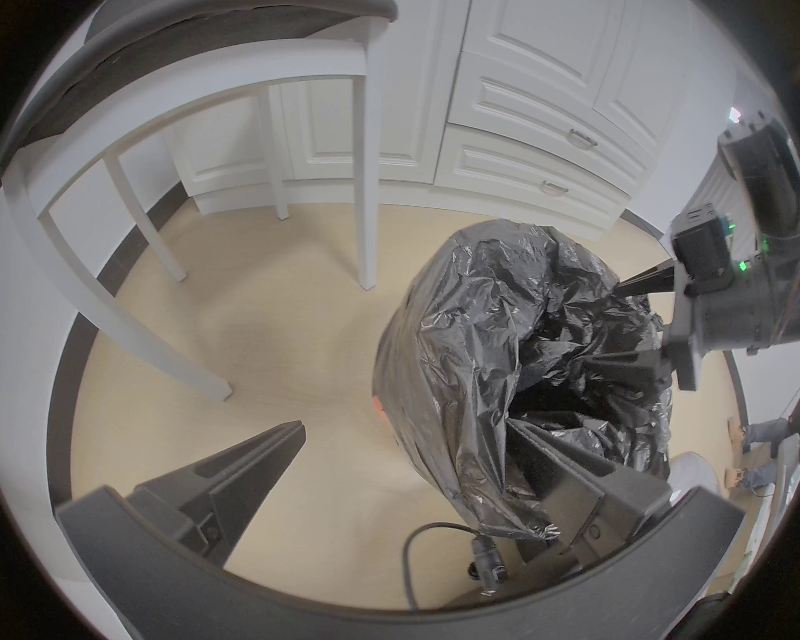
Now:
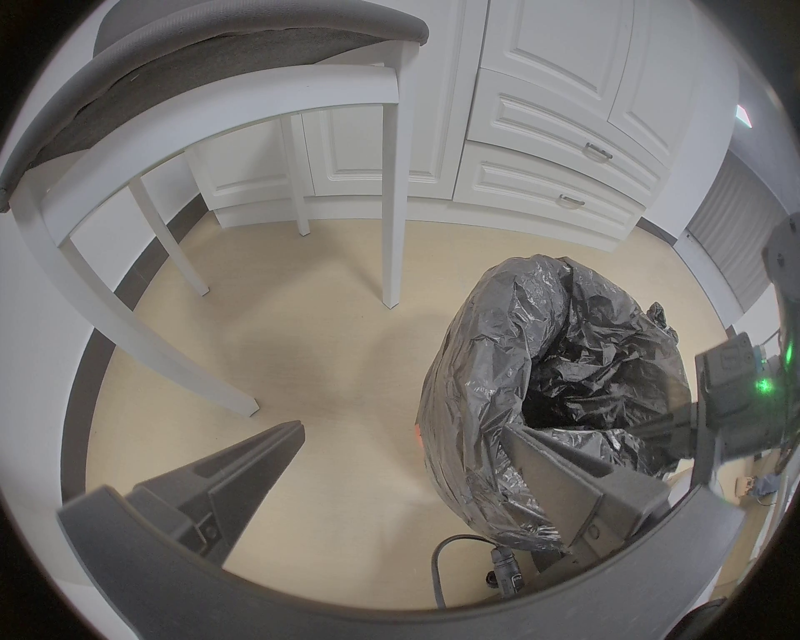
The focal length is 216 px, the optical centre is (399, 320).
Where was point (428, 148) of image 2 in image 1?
[408, 131]
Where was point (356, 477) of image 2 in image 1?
[330, 461]
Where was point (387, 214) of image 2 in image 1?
[358, 193]
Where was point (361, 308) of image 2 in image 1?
[338, 290]
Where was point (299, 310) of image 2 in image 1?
[275, 293]
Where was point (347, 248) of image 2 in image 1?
[326, 231]
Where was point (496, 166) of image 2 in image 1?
[478, 150]
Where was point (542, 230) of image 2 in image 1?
[525, 216]
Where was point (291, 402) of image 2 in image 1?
[265, 385]
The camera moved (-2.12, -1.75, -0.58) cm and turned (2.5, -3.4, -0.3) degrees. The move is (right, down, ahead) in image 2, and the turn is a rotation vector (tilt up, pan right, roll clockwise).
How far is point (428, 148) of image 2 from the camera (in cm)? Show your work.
Same point in image 1: (408, 131)
Lens distortion: too large to triangulate
Estimated depth ≈ 45.6 cm
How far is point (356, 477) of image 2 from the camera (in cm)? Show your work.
Same point in image 1: (330, 461)
Lens distortion: too large to triangulate
Estimated depth ≈ 27.2 cm
